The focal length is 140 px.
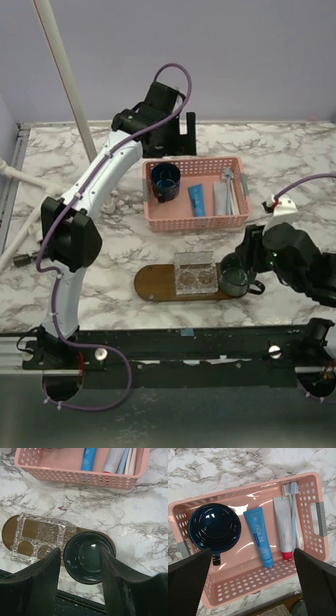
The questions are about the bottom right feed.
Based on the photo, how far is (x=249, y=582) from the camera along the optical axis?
1.026ft

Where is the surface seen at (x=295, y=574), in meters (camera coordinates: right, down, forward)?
(0.098, 0.096, 0.304)

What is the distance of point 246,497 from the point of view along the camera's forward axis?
0.328 meters

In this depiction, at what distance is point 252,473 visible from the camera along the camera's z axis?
325 mm

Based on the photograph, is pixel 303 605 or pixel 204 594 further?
pixel 303 605

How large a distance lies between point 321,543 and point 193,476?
327mm

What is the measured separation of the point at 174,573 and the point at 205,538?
202 millimetres

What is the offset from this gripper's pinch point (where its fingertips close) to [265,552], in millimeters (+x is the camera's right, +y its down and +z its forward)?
(32, 30, 186)

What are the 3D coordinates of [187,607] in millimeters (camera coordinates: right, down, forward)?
(-48, 56, 102)

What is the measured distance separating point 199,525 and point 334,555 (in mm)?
417

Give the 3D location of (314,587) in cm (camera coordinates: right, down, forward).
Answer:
(4.4, 3.9, 9.4)

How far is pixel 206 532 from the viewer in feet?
1.003

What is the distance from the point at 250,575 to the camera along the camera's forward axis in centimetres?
33.7

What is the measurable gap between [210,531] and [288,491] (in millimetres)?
207

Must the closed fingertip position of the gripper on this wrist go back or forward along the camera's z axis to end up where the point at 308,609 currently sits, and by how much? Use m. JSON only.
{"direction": "back", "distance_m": 0.044}

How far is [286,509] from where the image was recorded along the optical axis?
34.7 cm

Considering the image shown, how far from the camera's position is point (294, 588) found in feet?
1.356

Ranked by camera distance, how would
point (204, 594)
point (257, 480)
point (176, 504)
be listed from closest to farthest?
point (176, 504), point (204, 594), point (257, 480)

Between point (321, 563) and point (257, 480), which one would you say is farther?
point (257, 480)

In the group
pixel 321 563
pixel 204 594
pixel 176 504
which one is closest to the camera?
pixel 321 563

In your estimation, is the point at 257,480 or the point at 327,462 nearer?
the point at 257,480

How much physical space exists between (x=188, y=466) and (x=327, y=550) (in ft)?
1.182

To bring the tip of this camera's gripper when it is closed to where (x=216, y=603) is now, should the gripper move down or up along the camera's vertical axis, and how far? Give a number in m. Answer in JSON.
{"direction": "down", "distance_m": 0.121}

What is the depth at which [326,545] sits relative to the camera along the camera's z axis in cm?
31.2

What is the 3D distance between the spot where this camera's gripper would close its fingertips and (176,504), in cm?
15.5

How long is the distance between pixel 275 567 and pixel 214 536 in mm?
166

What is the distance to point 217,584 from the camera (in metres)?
0.334
